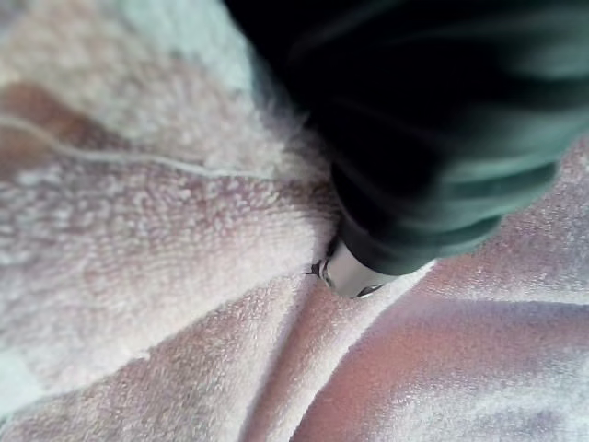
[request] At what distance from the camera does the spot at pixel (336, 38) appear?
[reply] 2.4 inches.
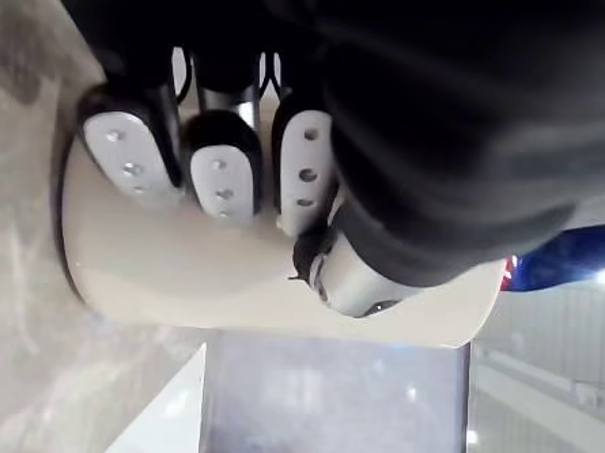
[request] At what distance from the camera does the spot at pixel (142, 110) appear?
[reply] 3.3 inches.
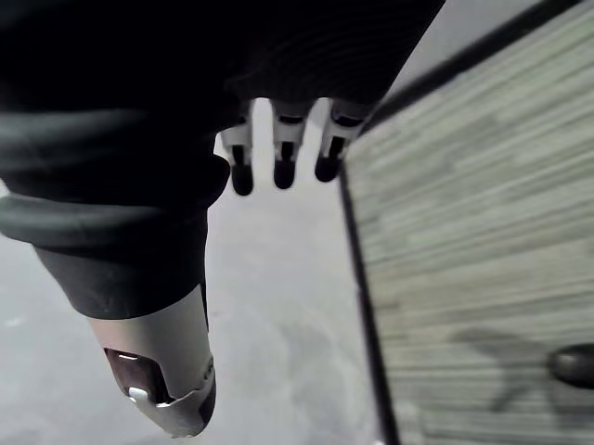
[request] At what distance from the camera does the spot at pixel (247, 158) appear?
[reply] 5.4 inches.
